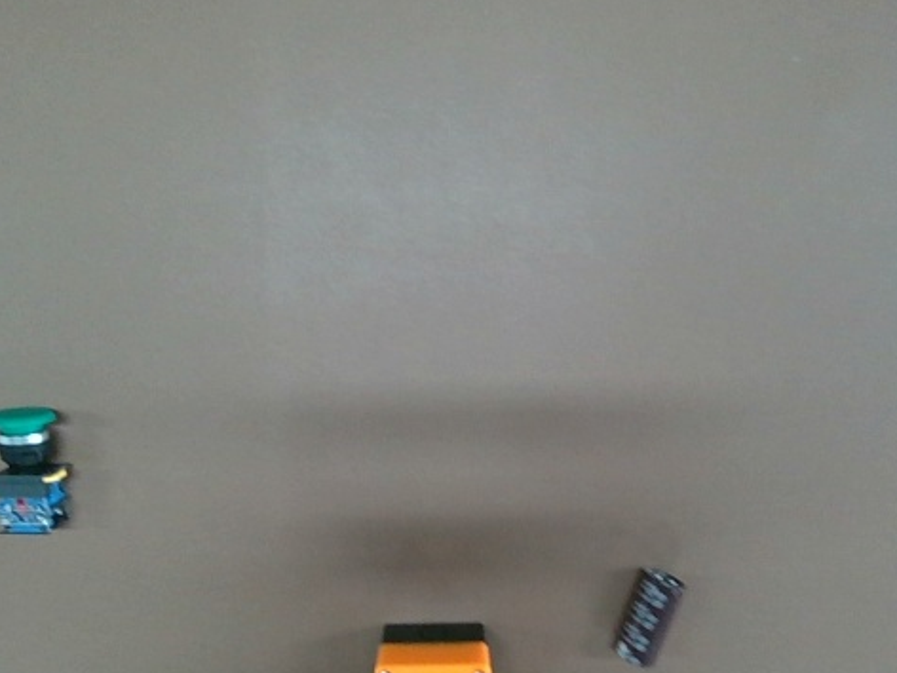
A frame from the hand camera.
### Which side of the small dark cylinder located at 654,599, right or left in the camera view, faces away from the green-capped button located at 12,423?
Right

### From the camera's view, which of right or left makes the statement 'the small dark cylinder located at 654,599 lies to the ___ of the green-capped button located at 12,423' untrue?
Left

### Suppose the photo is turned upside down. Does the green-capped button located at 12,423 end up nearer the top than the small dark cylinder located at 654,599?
No

